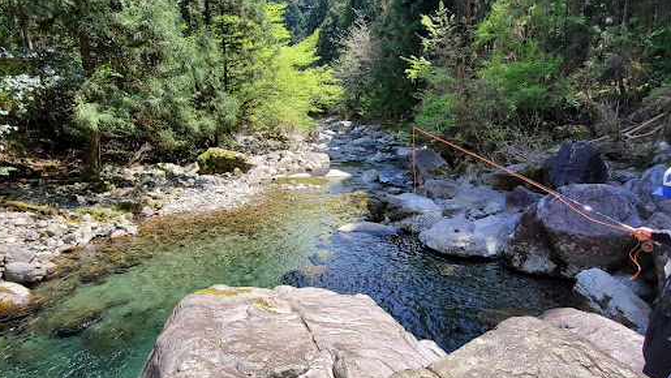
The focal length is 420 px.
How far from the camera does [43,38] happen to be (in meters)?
11.8

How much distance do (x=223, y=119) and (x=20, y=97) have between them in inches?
324

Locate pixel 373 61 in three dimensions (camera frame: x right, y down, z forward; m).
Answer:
(2.68, -9.09, 30.81)

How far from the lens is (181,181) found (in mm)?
14085

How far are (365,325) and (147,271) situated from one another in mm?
4905

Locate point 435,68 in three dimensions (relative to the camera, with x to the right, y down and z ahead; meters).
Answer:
(3.83, -4.58, 16.44)

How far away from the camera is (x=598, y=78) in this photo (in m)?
13.6

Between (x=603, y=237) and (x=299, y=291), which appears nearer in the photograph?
(x=299, y=291)

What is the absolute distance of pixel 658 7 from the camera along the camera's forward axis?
13987 mm

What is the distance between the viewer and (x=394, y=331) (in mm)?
4160

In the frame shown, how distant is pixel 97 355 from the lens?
481cm

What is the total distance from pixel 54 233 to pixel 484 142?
1308cm

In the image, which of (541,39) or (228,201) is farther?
(541,39)

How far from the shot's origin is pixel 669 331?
9.89 feet

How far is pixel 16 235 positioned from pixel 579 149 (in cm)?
1251

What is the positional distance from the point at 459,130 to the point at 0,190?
14.7 m

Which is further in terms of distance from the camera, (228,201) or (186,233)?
(228,201)

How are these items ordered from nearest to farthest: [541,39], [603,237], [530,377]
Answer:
[530,377] < [603,237] < [541,39]

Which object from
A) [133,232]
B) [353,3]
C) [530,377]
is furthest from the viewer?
[353,3]

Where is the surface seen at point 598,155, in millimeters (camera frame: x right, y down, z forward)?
(6012, -731, 9786)

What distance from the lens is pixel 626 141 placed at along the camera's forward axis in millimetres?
11587

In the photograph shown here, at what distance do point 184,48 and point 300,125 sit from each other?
1181cm

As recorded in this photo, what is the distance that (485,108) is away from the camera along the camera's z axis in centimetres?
1457
